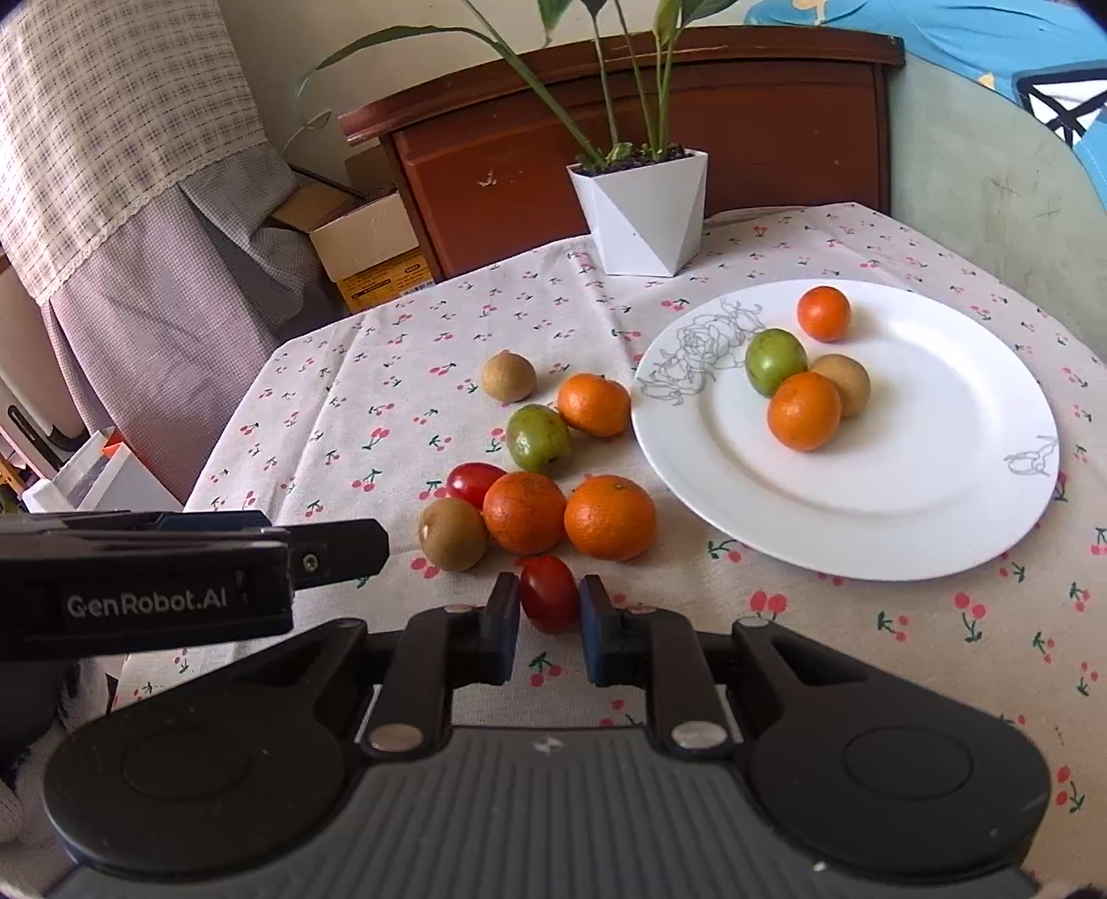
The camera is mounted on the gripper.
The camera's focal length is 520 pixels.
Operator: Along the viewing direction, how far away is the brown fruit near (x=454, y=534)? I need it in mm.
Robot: about 183 millimeters
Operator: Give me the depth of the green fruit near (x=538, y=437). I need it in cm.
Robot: about 21.4 centimeters
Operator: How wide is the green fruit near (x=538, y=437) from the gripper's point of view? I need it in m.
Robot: about 0.027 meters
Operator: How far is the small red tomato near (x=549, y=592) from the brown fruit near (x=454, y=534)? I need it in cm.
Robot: about 5.7 centimeters
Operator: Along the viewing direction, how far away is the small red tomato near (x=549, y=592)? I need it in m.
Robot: about 0.138 meters
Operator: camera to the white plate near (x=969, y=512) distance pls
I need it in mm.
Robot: about 140 millimeters
